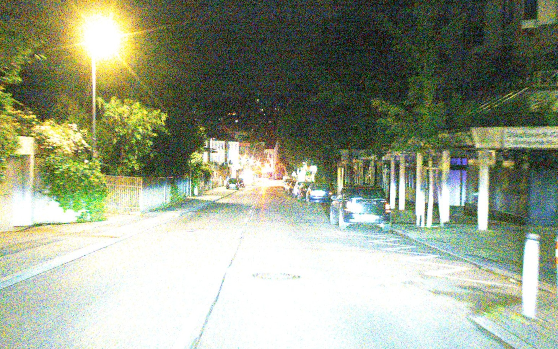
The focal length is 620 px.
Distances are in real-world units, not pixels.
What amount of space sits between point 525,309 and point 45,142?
18179 mm

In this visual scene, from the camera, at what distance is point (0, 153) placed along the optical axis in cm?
1607

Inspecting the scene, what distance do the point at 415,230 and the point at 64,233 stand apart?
10.4 metres

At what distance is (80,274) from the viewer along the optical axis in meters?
10.3

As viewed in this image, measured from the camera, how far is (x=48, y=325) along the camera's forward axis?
6.58 metres

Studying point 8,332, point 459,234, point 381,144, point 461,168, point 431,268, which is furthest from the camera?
point 461,168

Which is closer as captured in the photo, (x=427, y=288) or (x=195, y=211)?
(x=427, y=288)

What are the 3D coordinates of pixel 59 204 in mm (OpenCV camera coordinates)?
(-7590, 1003, 21336)

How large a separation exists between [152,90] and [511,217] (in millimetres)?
17152

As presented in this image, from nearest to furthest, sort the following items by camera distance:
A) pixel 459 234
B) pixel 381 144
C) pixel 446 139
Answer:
pixel 459 234 < pixel 446 139 < pixel 381 144

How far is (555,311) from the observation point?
287 inches

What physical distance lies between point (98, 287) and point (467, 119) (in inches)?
546

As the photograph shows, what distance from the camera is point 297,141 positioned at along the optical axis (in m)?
58.2

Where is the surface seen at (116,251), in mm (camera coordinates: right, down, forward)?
(-3592, 1621, 13619)

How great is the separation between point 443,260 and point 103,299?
289 inches

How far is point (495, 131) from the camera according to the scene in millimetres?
18305

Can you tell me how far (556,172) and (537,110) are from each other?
281cm

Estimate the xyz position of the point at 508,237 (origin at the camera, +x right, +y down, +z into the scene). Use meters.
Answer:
(6.43, 1.69, 17.28)

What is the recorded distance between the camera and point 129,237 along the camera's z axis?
17.0m

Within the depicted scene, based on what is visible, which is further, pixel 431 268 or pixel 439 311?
pixel 431 268

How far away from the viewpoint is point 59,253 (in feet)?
40.1

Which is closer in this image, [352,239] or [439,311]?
[439,311]

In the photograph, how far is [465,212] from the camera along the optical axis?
90.3 feet
